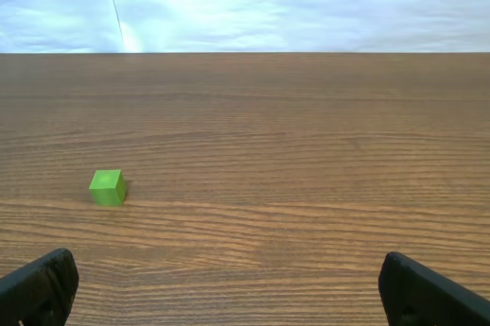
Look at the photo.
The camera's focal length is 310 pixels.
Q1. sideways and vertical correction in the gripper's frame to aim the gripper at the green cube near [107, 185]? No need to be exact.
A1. left by 5 inches, down by 3 inches

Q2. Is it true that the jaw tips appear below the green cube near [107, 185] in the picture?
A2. yes

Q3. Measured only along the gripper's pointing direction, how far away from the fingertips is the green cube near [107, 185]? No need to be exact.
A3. 8 inches

